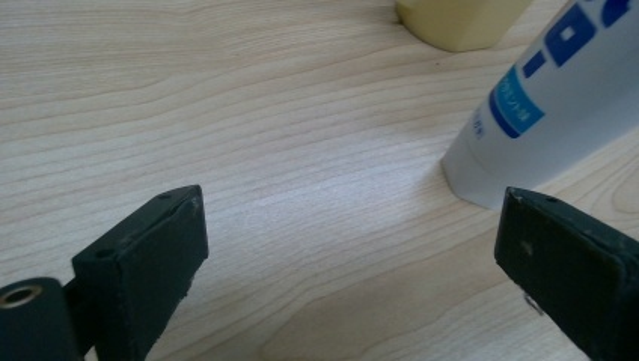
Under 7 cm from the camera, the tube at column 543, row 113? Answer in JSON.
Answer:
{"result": false}
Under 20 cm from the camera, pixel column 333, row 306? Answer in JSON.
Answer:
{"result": true}
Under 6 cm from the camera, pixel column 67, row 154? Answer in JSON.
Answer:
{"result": false}
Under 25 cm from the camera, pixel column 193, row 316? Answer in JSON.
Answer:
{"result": true}
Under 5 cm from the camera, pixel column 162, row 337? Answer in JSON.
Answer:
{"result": false}
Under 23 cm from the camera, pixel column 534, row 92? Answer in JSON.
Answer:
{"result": true}
